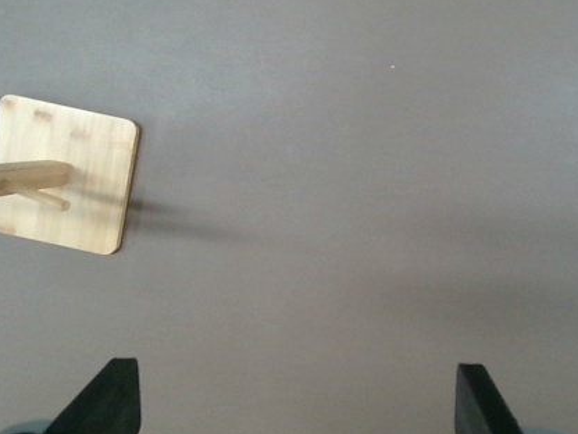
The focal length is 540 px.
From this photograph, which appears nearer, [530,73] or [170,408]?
[530,73]

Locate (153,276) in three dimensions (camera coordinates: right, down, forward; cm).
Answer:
(-15.9, 6.9, 65.9)

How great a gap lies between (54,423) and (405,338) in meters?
0.560

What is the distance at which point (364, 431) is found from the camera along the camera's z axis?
663 millimetres

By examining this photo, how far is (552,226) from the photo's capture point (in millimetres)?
608

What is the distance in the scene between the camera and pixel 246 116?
0.622 meters

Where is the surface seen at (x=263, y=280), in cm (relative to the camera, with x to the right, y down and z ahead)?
(-2.9, 7.4, 64.8)

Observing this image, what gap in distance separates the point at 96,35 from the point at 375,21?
1.050 feet

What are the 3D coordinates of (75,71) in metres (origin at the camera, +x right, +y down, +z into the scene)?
(-0.245, -0.168, 0.632)

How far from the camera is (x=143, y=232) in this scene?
65.2 cm

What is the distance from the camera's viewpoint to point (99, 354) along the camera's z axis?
0.678 meters

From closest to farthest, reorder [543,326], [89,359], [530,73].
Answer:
[530,73] → [543,326] → [89,359]

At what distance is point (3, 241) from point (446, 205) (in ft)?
1.729

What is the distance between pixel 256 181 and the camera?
24.89 inches

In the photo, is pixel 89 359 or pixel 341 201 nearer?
pixel 341 201

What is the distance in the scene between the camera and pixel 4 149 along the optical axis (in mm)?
642

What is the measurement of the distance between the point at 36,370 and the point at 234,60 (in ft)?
1.458

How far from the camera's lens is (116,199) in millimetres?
641

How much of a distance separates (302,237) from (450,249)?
175mm

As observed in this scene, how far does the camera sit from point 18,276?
0.673 meters

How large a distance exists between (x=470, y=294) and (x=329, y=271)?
0.168 meters

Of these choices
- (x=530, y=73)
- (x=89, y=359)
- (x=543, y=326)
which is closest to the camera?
(x=530, y=73)
